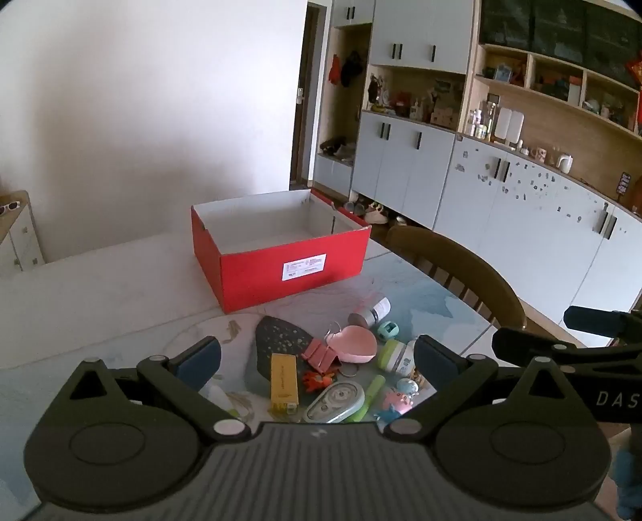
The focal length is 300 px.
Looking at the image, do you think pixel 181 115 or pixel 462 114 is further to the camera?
pixel 462 114

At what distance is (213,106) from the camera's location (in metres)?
1.06

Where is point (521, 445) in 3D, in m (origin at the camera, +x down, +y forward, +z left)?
(0.037, 0.042, -0.042)

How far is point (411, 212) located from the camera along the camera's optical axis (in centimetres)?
228.1

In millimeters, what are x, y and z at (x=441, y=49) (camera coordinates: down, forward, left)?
(-1535, 1574, -880)

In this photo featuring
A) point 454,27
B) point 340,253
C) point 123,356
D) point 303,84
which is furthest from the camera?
point 303,84

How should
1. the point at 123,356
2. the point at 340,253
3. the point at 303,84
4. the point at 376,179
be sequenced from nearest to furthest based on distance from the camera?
the point at 123,356, the point at 340,253, the point at 376,179, the point at 303,84

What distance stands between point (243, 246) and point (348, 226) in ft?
0.73

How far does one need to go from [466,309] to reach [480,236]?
1.59 m

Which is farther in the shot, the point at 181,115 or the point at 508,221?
the point at 508,221

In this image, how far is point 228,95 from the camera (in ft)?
3.54

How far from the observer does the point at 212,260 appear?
0.44m

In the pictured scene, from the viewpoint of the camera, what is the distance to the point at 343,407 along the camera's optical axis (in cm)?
30.1

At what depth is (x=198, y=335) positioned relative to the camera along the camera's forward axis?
1.309 ft

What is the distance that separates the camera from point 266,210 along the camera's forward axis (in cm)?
61.8

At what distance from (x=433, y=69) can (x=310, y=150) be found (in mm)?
1599

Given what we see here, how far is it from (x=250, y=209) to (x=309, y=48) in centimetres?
287.6

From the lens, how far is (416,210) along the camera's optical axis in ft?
7.35

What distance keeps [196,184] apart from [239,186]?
0.22 m

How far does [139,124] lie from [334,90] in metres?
2.38

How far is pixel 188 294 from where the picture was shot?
0.47 meters

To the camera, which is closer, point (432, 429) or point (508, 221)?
point (432, 429)

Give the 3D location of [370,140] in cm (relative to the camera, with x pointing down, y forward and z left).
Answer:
(-108.9, 241.5, -46.0)
